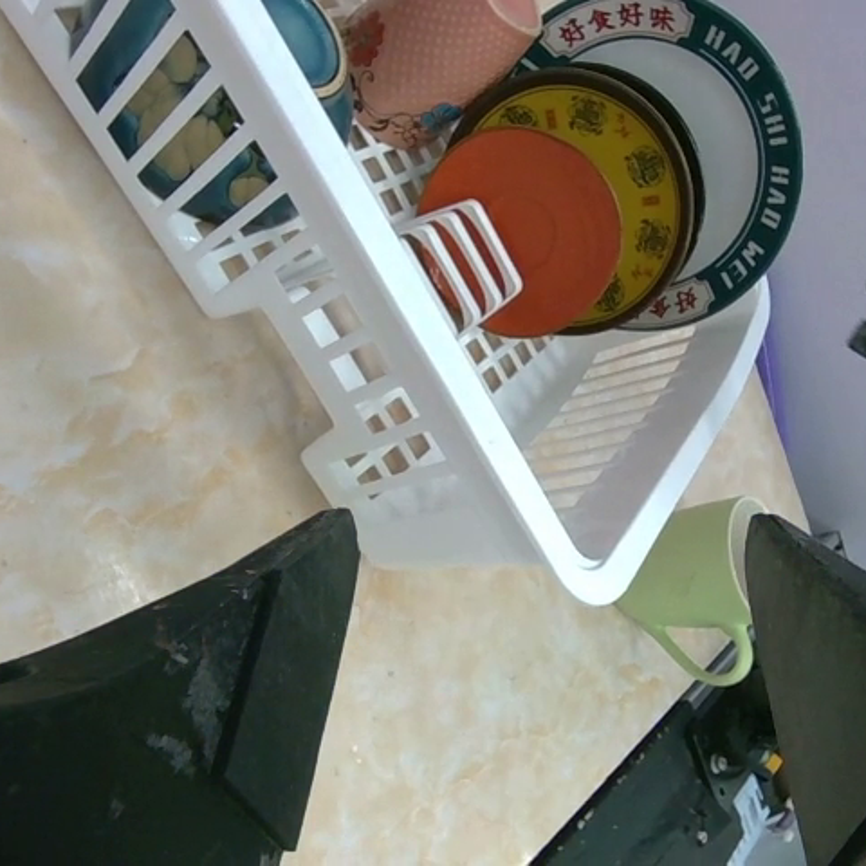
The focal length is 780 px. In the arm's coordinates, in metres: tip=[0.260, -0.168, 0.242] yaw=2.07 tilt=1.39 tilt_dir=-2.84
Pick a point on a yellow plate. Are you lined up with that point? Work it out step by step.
Yellow plate: pixel (572, 103)
Going straight down, the gripper lands at: (96, 658)
Error right in the image ≈ 0.134 m
Error up in the image ≈ 0.300 m
Image right, in the arm's axes = (cos(yaw), sin(yaw)) = (cos(2.07), sin(2.07)) = (-0.479, 0.878)
Image up, in the arm's axes = (-sin(yaw), cos(yaw)) = (-0.878, -0.479)
Move = error right * image right + error up * image up = 0.134 * (-0.479, 0.878) + 0.300 * (-0.878, -0.479) = (-0.328, -0.026) m
Goal = tip + move = (0.260, -0.168) + (-0.328, -0.026) = (-0.068, -0.194) m
Distance to move = sqrt((-0.328)^2 + (-0.026)^2) = 0.329 m
Lined up (within 0.02 m)? 0.329 >= 0.02, so no
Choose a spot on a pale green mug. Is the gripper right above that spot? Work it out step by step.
Pale green mug: pixel (682, 594)
Going straight down, the gripper lands at: (96, 658)
Error right in the image ≈ 0.317 m
Error up in the image ≈ 0.072 m
Image right, in the arm's axes = (cos(yaw), sin(yaw)) = (cos(2.07), sin(2.07)) = (-0.479, 0.878)
Image up, in the arm's axes = (-sin(yaw), cos(yaw)) = (-0.878, -0.479)
Move = error right * image right + error up * image up = 0.317 * (-0.479, 0.878) + 0.072 * (-0.878, -0.479) = (-0.215, 0.244) m
Goal = tip + move = (0.260, -0.168) + (-0.215, 0.244) = (0.045, 0.076) m
Distance to move = sqrt((-0.215)^2 + 0.244^2) = 0.325 m
Lined up (within 0.02 m)? 0.325 >= 0.02, so no
